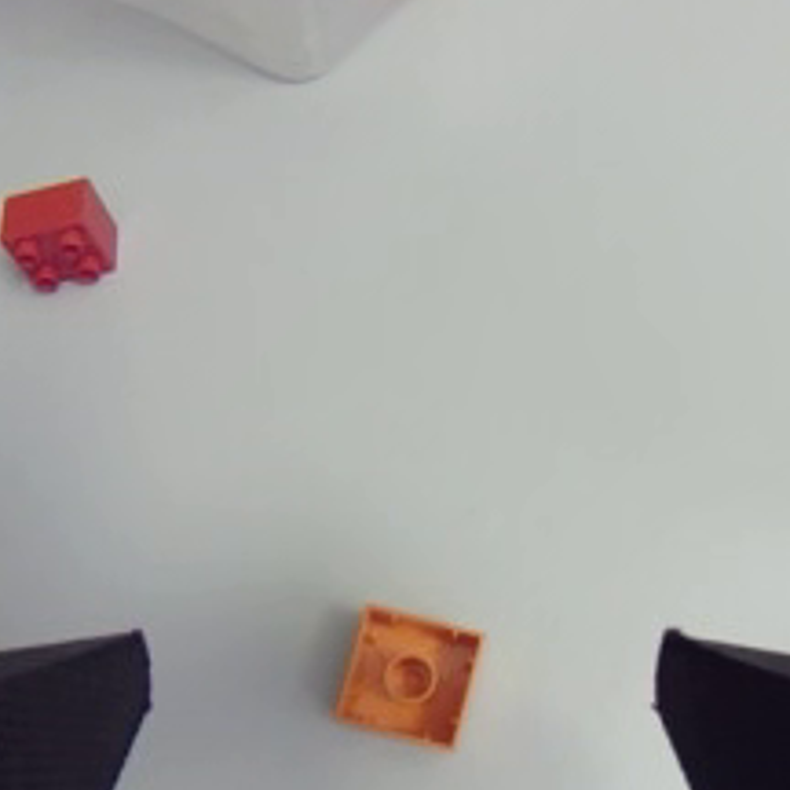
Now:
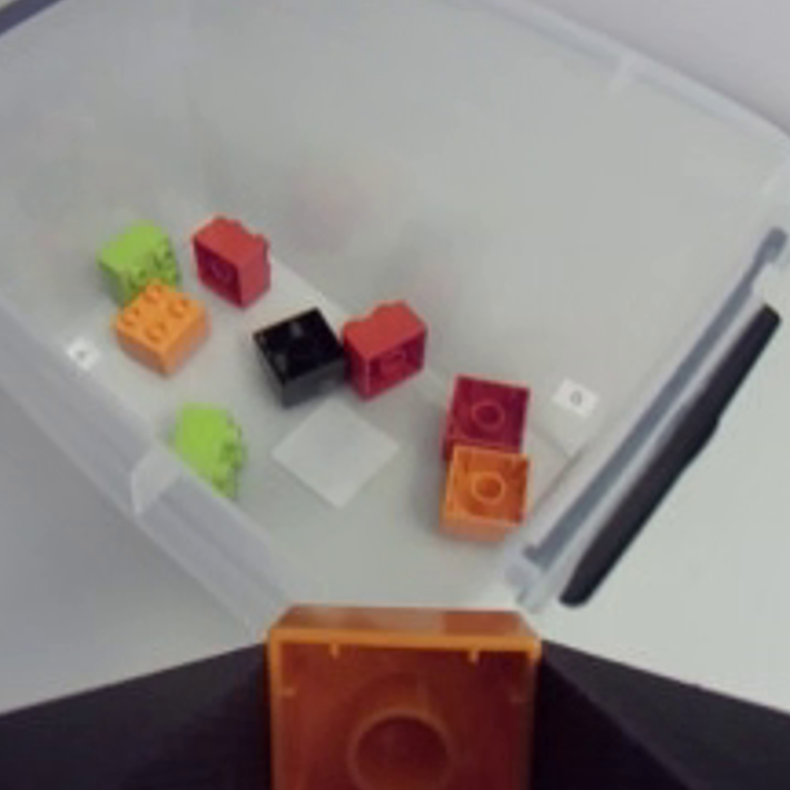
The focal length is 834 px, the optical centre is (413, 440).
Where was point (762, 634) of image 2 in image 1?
[687, 34]
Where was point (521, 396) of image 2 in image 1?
out of view
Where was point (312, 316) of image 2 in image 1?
out of view
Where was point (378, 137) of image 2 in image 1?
out of view
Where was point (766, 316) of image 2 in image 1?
out of view
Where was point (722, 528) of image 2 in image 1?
out of view
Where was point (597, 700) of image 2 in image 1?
on the gripper
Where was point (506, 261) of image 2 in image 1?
out of view
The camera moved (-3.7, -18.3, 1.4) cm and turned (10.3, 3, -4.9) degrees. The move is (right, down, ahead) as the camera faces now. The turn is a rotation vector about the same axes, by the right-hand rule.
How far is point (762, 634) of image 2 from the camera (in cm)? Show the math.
In image 1: (687, 34)
Lens distortion: too large to triangulate
Estimated depth ≈ 32.0 cm
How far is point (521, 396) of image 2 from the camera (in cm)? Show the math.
In image 1: out of view, so can't triangulate
Estimated depth ≈ 34.3 cm
